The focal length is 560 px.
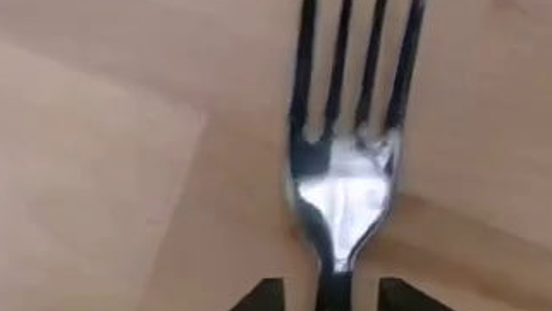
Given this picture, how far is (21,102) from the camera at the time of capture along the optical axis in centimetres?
11.7

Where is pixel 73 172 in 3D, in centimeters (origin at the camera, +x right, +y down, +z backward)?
(-4.3, 0.4, -11.7)

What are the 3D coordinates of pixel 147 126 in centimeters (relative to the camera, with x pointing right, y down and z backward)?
(-2.7, -0.6, -11.8)

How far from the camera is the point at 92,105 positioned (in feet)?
0.386

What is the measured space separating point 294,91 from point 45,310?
2.78 inches

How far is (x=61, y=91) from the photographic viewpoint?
118 millimetres

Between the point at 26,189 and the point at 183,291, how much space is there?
3.9 cm

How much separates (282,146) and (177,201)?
0.082 feet

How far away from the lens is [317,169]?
11.1cm

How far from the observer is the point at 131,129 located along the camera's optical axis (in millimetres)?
118

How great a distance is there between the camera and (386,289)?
0.320 ft

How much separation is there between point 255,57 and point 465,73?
45 millimetres

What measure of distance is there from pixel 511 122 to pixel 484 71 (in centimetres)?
1.3

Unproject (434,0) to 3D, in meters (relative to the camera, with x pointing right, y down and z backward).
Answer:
(0.034, -0.033, -0.121)

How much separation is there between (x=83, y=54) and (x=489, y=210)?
93 millimetres

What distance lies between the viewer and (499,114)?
0.396ft

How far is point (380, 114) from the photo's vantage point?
0.377 feet

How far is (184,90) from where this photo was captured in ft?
0.389
